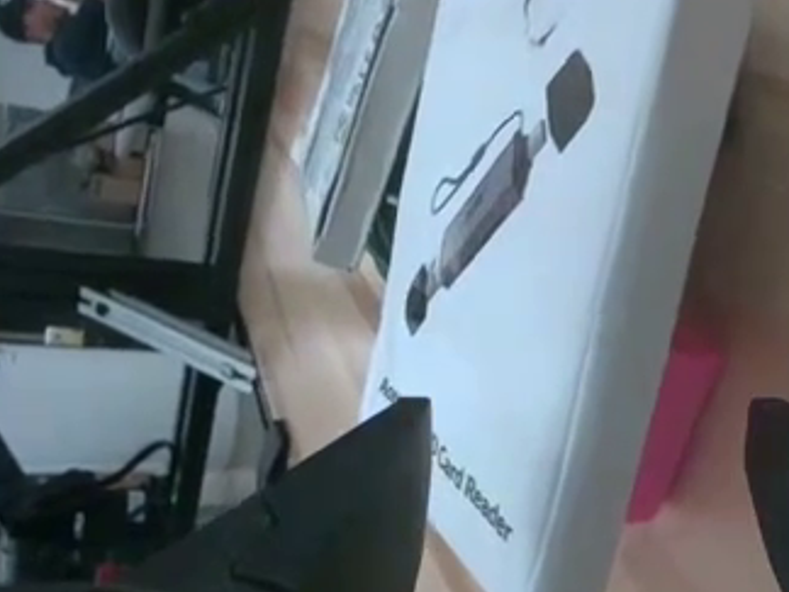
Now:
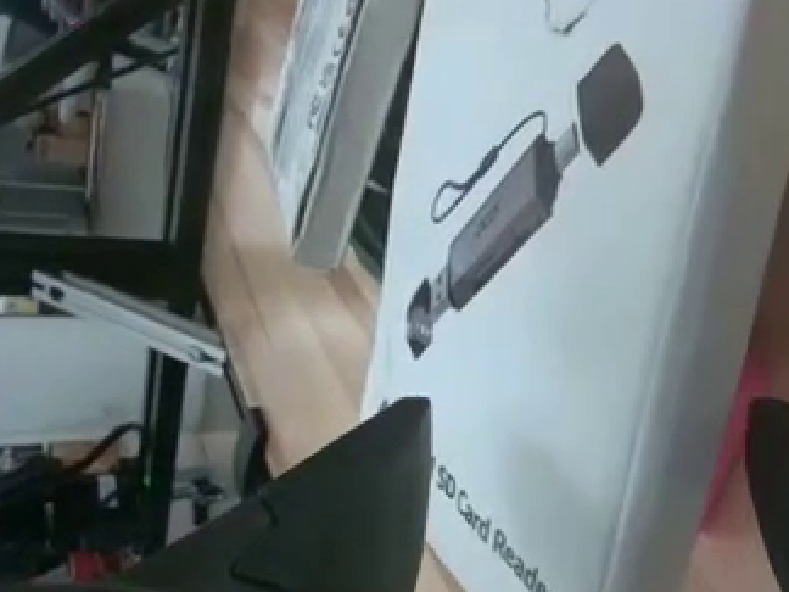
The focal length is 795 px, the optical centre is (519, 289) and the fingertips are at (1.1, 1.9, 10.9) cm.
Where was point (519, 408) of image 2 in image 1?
[493, 378]
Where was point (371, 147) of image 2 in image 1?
[388, 163]
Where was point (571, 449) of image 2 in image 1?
[528, 412]
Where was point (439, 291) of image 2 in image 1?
[433, 273]
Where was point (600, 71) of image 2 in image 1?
[563, 74]
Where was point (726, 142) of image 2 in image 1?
[654, 126]
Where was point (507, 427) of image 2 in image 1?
[483, 395]
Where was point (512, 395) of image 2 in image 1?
[489, 367]
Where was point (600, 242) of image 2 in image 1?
[558, 218]
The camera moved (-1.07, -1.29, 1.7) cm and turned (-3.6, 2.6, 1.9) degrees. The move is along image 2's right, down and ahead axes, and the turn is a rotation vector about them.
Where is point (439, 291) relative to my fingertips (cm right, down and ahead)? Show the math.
Match in image 1: (433, 273)
Lens distortion: small
Without the rotation = (433, 273) rotated by (3.6, -2.6, -1.9) degrees = (395, 226)
Disparity in y = 226 - 291 = -65 px
Pixels from centre = 226 - 289 = -63 px
Depth = (focal length * move down - pixels from centre * move ahead) / disparity = (795 * (-1.29) - (-63) * 1.7) / (-65) = (-1025.55 - (-107.1)) / (-65) = -918.45 / (-65) = 14.1 cm
Right of the camera = (x - centre x) * depth / focal length = (439 - 519) * 14.1 / 795 = -1.4 cm
Down from the camera = (y - centre y) * depth / focal length = (291 - 289) * 14.1 / 795 = 0.0 cm
From the fingertips = (right, down, depth) - fingertips = (-1.4, 0.0, 14.1) - (1.1, 1.9, 10.9) = (-2.5, -1.9, 3.2) cm
Between the fingers? no
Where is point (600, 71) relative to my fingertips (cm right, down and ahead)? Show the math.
Match in image 1: (563, 74)
Lens distortion: small
Without the rotation = (563, 74) rotated by (3.6, -2.6, -1.9) degrees = (519, 19)
Disparity in x = 519 - 600 = -81 px
Pixels from centre = 519 - 519 = 0 px
Depth = (focal length * move right - pixels from centre * move ahead) / disparity = (795 * (-1.07) - 0 * 1.7) / (-81) = (-850.65 - 0) / (-81) = -850.65 / (-81) = 10.5 cm
Right of the camera = (x - centre x) * depth / focal length = (600 - 519) * 10.5 / 795 = 1.1 cm
Down from the camera = (y - centre y) * depth / focal length = (71 - 289) * 10.5 / 795 = -2.9 cm
From the fingertips = (right, down, depth) - fingertips = (1.1, -2.9, 10.5) - (1.1, 1.9, 10.9) = (0.0, -4.8, -0.4) cm
Between the fingers? no
